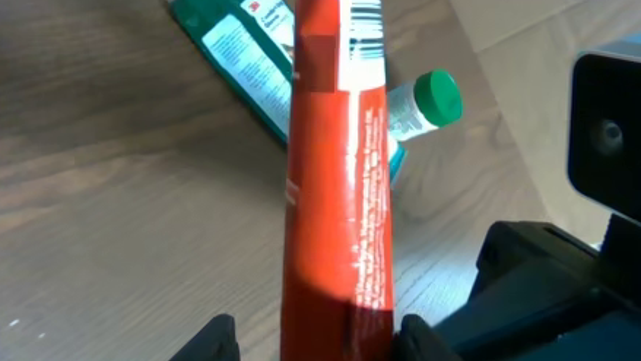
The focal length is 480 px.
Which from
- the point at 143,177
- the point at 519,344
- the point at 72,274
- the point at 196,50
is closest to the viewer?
the point at 519,344

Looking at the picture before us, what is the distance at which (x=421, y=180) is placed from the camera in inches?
24.96

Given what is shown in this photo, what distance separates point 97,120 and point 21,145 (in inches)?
2.20

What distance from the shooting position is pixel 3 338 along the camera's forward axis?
280 mm

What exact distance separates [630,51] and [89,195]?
32.8 cm

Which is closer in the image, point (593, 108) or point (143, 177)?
point (593, 108)

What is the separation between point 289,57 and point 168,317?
11.25 inches

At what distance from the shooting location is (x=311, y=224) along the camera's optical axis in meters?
0.069

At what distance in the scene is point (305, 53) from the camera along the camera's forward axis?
64mm

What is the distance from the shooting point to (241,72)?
451mm

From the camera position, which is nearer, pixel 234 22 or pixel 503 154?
pixel 234 22

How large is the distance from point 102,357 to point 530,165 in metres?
0.792

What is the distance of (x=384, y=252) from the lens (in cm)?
7.5

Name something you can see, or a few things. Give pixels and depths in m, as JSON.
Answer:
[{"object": "packet", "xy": [338, 171], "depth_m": 0.066}]

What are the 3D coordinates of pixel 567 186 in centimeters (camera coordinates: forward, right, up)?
(86.0, 44.5, -1.0)

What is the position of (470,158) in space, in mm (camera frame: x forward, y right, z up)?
(745, 235, 35)

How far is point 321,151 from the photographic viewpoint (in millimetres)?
66

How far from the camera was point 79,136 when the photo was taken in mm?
339
